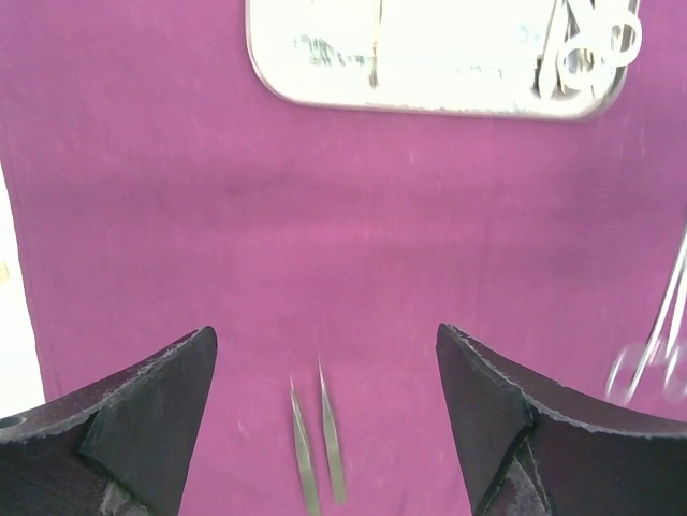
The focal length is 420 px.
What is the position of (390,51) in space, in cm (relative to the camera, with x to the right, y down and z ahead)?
(2.5, -13.1, 26.0)

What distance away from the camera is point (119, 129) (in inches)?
9.97

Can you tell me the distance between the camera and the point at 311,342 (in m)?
0.302

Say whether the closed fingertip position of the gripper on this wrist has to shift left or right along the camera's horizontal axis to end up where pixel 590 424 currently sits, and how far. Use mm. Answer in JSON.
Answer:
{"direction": "right", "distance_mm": 45}

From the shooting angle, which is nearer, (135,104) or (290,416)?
(135,104)

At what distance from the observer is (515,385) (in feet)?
0.292

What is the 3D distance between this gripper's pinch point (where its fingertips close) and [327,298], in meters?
0.148

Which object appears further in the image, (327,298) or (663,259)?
(663,259)

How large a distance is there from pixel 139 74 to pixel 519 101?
24.1 centimetres

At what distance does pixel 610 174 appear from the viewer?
11.83 inches

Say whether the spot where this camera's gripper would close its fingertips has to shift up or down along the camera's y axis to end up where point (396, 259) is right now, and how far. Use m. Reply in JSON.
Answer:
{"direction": "up", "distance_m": 0.026}

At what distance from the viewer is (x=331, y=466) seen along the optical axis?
0.326 metres

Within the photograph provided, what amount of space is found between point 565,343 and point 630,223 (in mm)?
104

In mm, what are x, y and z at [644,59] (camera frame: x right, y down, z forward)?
(202, -138, 284)

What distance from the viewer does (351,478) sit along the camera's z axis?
1.094 ft

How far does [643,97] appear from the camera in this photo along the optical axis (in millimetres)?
290

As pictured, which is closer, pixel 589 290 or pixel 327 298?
pixel 327 298

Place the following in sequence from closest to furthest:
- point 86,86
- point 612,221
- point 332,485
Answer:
point 86,86 < point 612,221 < point 332,485

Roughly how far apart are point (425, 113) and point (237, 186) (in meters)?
0.131

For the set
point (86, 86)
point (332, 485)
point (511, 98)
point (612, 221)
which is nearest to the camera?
point (86, 86)

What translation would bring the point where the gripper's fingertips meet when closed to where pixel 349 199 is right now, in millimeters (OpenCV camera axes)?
(7, -66, 133)

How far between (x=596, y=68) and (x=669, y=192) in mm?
113

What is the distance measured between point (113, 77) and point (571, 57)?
29.1 centimetres

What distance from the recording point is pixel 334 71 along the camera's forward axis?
0.259m

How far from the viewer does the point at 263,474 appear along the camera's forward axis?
0.323m

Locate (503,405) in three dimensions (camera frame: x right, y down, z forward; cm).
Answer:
(3.2, 3.0, 8.8)

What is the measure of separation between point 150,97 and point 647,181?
0.347 metres
